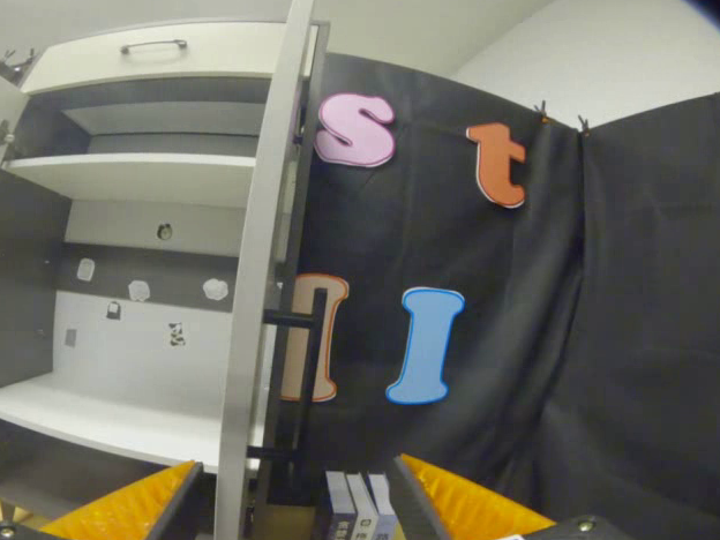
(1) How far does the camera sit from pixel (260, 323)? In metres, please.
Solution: Approximately 0.198 m
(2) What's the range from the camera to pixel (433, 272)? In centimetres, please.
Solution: Approximately 84.2 cm
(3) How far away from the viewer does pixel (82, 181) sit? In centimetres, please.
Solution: Approximately 50.0 cm
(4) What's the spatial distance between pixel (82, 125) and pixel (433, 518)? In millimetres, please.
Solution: Approximately 880 mm
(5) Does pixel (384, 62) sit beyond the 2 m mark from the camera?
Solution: No
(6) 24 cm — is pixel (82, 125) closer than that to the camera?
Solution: No
